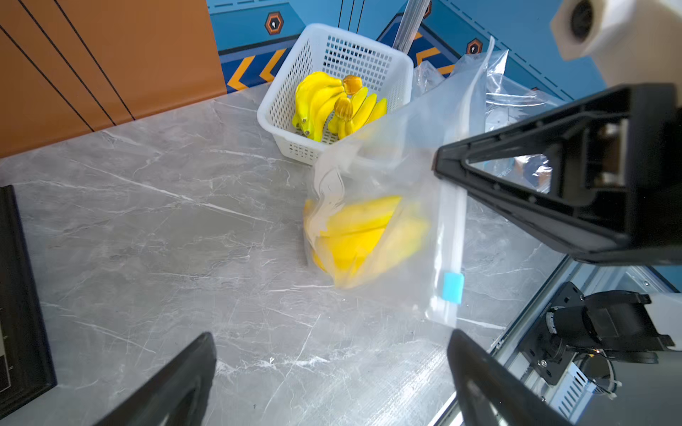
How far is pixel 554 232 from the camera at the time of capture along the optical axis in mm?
111

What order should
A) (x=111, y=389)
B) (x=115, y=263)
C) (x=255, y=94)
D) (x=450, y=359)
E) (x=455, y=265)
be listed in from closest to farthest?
1. (x=450, y=359)
2. (x=455, y=265)
3. (x=111, y=389)
4. (x=115, y=263)
5. (x=255, y=94)

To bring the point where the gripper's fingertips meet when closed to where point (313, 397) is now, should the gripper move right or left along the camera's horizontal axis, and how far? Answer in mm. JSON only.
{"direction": "left", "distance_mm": 30}

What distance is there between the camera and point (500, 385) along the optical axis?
7.0 centimetres

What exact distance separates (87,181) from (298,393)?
0.483 m

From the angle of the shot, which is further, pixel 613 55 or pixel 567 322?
pixel 567 322

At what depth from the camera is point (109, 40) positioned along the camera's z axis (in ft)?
1.299

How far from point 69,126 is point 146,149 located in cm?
14.2

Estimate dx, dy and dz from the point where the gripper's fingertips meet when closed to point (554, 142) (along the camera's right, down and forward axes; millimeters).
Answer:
(114, -83, 28)

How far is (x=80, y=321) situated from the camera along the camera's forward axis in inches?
13.00

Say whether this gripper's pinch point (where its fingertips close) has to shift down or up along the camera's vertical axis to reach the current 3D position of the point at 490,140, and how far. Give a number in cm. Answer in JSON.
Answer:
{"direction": "up", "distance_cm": 8.5}

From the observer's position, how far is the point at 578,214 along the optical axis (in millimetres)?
104

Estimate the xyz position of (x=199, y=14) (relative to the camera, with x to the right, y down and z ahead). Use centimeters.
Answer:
(-24.9, -33.9, 44.3)

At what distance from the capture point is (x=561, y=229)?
10.7 centimetres

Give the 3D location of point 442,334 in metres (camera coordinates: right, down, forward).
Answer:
(0.186, 0.202, 0.408)

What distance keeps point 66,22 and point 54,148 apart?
0.206 meters

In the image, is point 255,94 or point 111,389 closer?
point 111,389

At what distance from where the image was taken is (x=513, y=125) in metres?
0.121

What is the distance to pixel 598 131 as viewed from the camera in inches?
4.13

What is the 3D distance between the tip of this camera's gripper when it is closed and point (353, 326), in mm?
323

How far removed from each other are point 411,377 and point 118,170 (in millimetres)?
603

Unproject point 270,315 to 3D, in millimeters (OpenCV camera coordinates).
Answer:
(-100, 156, 374)

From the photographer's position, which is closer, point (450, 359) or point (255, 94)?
point (450, 359)

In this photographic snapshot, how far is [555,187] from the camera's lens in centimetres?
12.3

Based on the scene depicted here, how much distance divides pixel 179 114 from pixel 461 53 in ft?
2.476

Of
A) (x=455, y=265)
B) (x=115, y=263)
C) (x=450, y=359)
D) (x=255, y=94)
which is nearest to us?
(x=450, y=359)

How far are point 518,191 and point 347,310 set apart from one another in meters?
0.335
